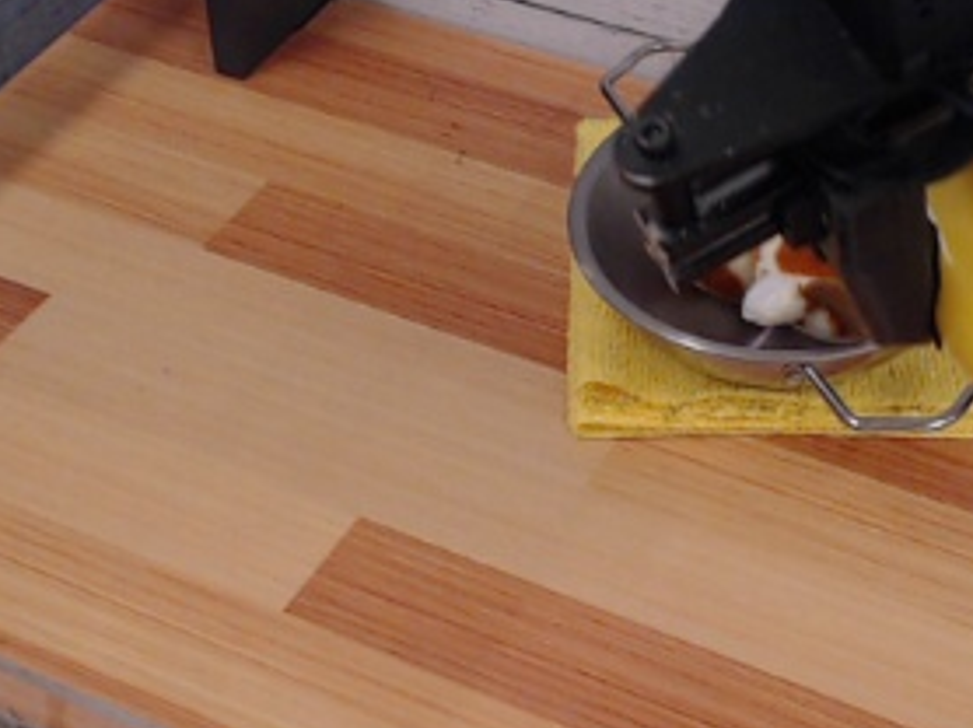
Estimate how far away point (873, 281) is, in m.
0.321
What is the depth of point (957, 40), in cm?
29.1
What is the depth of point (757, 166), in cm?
31.0
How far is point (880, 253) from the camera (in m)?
0.316
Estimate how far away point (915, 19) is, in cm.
28.3
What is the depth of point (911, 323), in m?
0.338
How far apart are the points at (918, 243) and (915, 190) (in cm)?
1.3
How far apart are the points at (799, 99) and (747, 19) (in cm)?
1.7
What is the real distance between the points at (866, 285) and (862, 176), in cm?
2.4
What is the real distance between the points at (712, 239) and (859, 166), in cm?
2.4
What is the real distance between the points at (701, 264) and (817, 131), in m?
0.026
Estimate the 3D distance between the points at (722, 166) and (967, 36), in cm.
4.1
